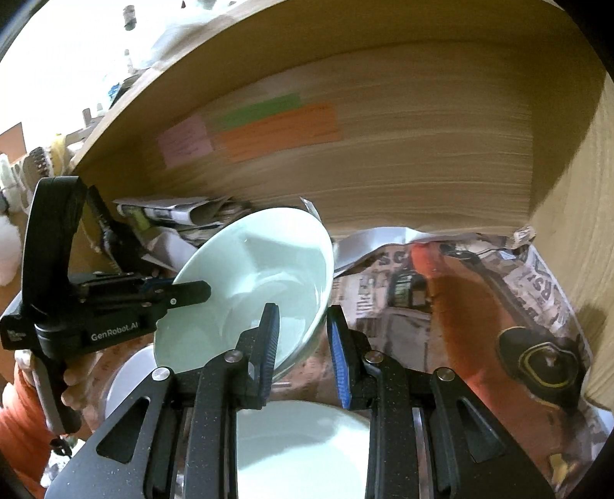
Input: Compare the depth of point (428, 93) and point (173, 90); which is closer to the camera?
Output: point (173, 90)
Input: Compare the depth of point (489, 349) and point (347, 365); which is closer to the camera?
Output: point (347, 365)
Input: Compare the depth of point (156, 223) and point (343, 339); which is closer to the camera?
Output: point (343, 339)
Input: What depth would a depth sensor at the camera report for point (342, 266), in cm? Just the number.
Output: 37.8
